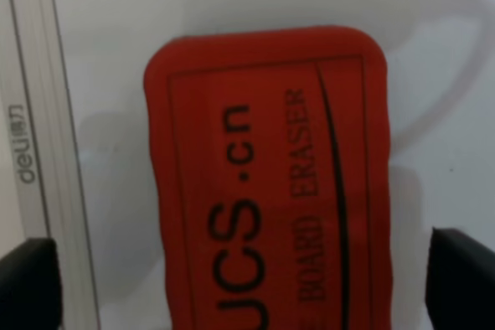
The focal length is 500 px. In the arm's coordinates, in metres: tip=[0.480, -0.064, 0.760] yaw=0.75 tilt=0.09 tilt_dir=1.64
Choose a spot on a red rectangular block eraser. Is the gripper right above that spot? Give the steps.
Red rectangular block eraser: pixel (269, 180)
Going straight down, the gripper lands at: (243, 255)
Gap right in the picture ≈ 0.006 m
Gap up in the picture ≈ 0.019 m
Picture right, in the arm's axes = (cos(yaw), sin(yaw)) = (cos(0.75), sin(0.75)) = (0.732, 0.682)
Picture up, in the arm's axes = (-sin(yaw), cos(yaw)) = (-0.682, 0.732)
Move = gap right · picture right + gap up · picture up = 0.006 · (0.732, 0.682) + 0.019 · (-0.682, 0.732) = (-0.009, 0.018) m
Target = tip + move = (0.480, -0.064) + (-0.009, 0.018) = (0.471, -0.046) m
Length of the move = √((-0.009)² + 0.018²) = 0.02012 m
Lined up (within 0.02 m)? 0.02012 ≥ 0.02, so no
